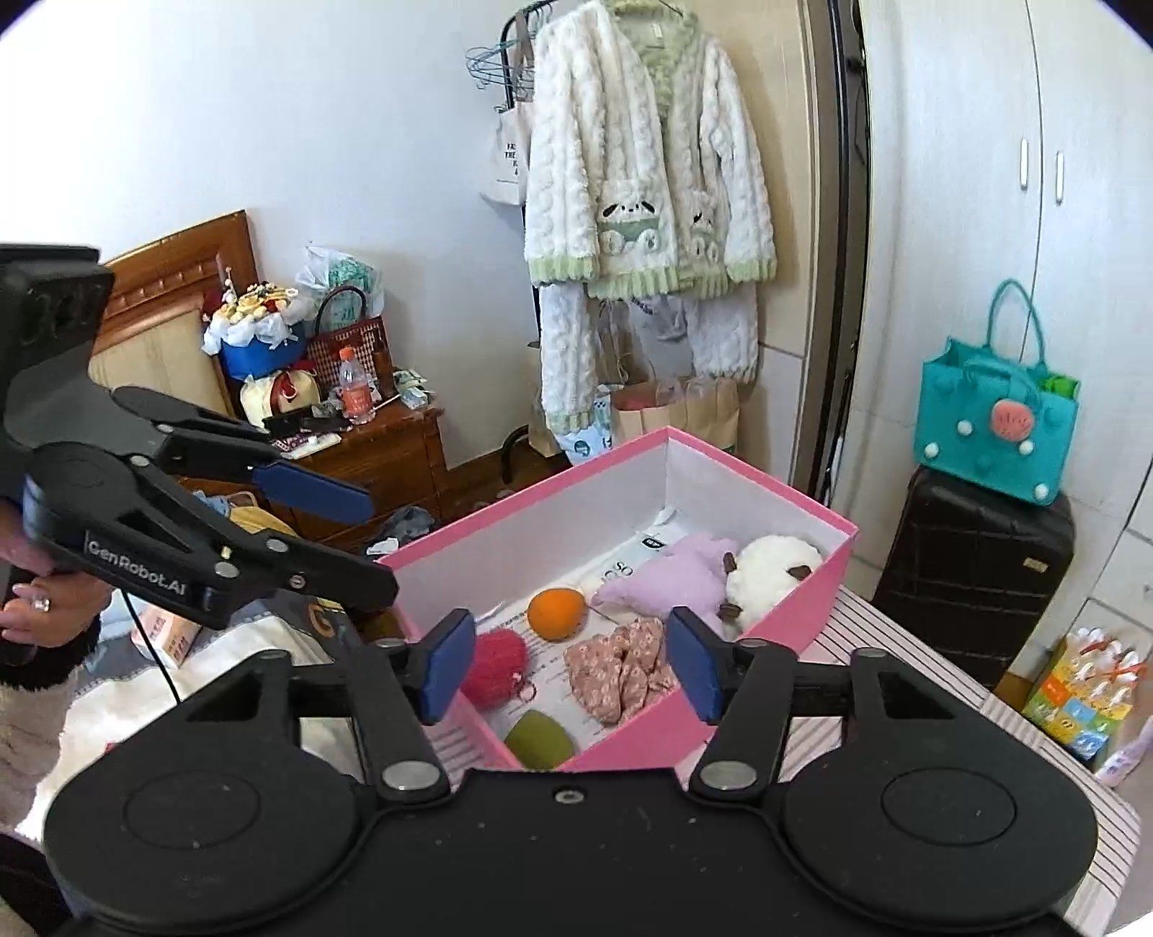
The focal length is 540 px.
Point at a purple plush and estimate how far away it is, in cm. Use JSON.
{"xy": [674, 577], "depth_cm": 40.5}
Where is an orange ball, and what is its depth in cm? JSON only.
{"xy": [555, 613], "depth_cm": 41.8}
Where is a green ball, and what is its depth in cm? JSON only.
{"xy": [537, 743], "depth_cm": 32.4}
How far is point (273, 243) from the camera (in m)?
1.089
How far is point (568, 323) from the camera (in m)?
1.035
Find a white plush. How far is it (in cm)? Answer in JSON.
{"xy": [775, 570], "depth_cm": 36.5}
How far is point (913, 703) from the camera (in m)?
0.070
